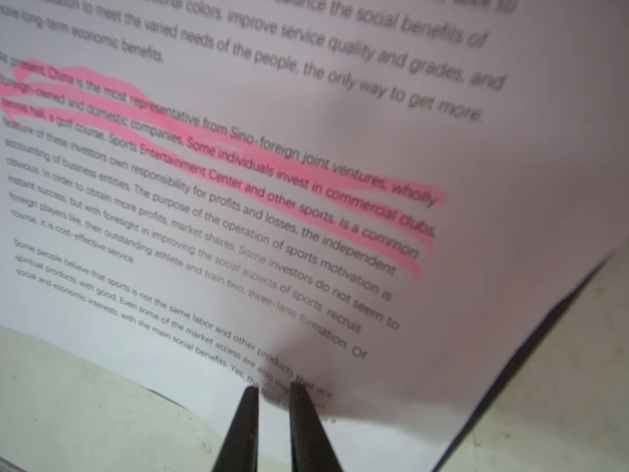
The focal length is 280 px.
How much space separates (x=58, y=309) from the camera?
0.110 meters

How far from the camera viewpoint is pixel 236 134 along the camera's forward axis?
0.257 ft

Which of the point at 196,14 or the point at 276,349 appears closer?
the point at 196,14

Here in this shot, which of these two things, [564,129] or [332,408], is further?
[332,408]

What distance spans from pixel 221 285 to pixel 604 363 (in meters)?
0.111

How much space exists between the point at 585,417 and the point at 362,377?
62mm

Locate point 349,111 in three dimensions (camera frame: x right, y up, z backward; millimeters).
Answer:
(8, 29, -74)

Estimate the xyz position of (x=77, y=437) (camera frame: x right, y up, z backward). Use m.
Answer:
(-0.138, -0.110, -0.143)

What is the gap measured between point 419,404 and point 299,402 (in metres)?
0.043

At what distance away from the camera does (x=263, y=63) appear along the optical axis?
0.072 m

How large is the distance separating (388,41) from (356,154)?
0.024 metres

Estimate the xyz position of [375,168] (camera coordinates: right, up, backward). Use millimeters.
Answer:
(15, 16, -78)

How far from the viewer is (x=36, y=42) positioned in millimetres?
76

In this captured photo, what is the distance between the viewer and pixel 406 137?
0.075m

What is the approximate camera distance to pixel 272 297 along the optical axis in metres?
0.094

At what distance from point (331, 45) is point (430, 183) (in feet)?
0.132

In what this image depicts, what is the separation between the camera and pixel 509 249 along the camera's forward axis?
0.080 m

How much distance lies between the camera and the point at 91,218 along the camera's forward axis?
0.093m

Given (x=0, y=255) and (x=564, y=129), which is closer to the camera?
(x=564, y=129)

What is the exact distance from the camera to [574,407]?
9.3 cm

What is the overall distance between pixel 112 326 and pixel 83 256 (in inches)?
1.21
